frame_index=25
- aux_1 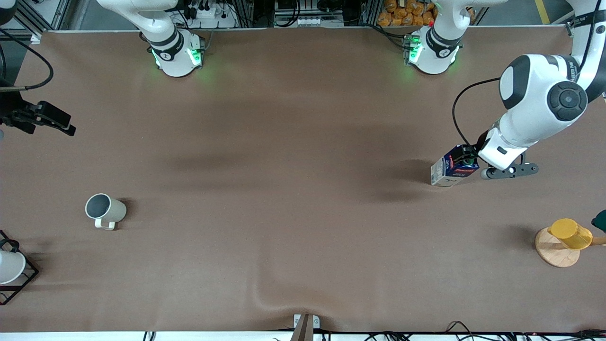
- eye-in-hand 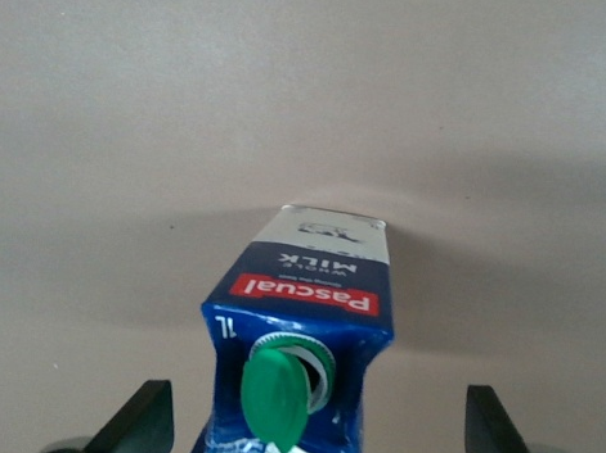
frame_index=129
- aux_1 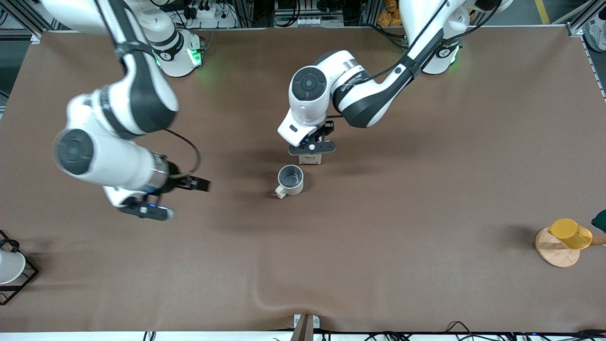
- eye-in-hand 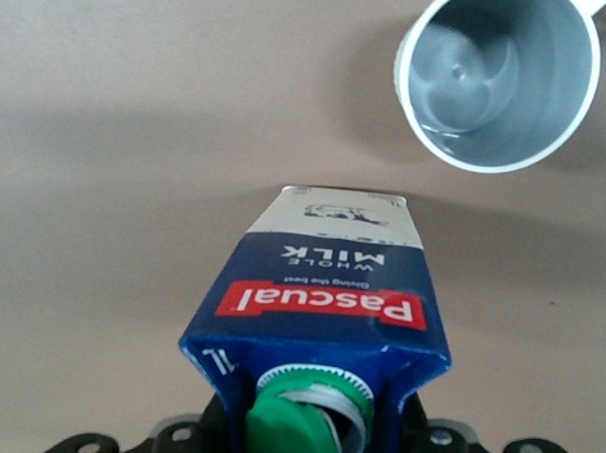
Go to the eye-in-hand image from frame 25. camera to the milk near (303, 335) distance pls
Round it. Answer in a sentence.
In camera coordinates, the milk near (303, 335) has a depth of 7 inches.
